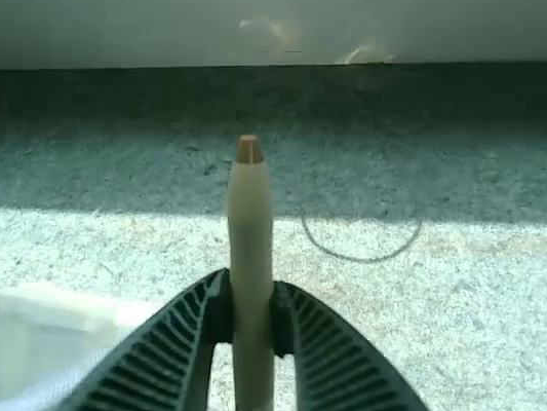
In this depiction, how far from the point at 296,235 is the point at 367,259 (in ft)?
0.179

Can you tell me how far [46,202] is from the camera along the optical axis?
38.7cm

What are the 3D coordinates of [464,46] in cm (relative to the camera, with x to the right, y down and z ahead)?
(17.4, -14.5, 41.9)

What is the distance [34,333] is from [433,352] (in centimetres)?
26.0

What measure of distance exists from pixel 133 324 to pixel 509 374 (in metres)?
0.234

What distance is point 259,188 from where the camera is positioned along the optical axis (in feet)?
0.356

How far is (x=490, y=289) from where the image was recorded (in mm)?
297

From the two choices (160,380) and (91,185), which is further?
(91,185)

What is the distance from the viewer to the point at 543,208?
0.328 metres

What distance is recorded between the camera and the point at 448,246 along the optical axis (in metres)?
0.318

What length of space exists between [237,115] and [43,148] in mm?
180

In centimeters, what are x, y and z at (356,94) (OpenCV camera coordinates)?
(7.6, -10.2, 42.1)

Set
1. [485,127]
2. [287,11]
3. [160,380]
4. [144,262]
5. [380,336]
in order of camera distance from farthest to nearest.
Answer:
1. [287,11]
2. [485,127]
3. [144,262]
4. [380,336]
5. [160,380]

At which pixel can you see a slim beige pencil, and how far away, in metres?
(249, 222), 0.110 metres

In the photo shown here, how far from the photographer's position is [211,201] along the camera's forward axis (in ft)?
1.204

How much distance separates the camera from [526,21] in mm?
393

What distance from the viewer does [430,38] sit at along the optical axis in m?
0.417

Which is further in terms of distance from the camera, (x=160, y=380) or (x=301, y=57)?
(x=301, y=57)
